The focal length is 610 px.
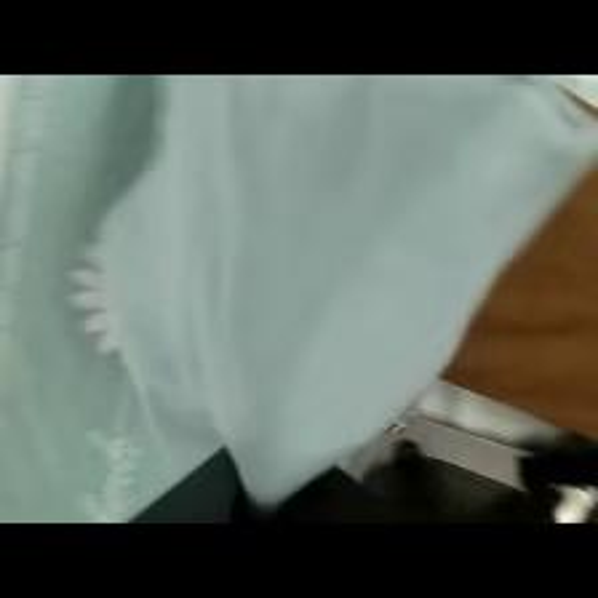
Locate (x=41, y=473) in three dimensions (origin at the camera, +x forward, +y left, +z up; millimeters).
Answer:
(549, 196, -127)

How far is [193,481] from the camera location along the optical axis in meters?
0.15

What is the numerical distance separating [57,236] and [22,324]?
84 mm

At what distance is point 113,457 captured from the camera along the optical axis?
1.736ft

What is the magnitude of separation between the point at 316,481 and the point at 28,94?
1.268 feet

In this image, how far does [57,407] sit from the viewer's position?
520 millimetres

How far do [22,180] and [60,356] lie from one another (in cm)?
14.1

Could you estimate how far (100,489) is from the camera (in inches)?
21.37

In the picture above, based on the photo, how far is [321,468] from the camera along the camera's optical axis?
0.534 ft

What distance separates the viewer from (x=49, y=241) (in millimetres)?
466

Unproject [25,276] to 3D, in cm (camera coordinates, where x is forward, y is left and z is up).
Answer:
(48.0, 18.4, 4.4)

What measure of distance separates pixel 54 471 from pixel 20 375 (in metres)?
0.09

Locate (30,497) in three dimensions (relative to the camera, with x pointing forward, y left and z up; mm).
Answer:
(561, 209, -152)

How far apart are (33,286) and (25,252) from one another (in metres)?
0.03

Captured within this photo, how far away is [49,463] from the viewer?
0.54 meters

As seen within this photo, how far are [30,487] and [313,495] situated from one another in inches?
18.70

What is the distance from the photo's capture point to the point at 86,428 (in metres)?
0.52

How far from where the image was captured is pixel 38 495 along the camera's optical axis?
55.8 cm
